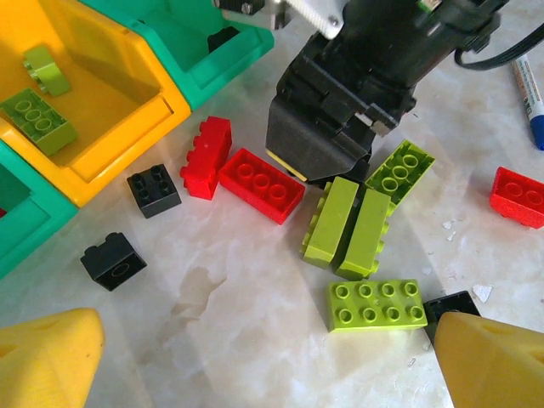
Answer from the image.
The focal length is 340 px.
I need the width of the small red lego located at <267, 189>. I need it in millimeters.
36 millimeters
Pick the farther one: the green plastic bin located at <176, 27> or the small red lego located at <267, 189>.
The green plastic bin
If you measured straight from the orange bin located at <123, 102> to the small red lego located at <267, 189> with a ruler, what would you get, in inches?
6.9 inches
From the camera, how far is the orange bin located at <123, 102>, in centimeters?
32.4 centimeters
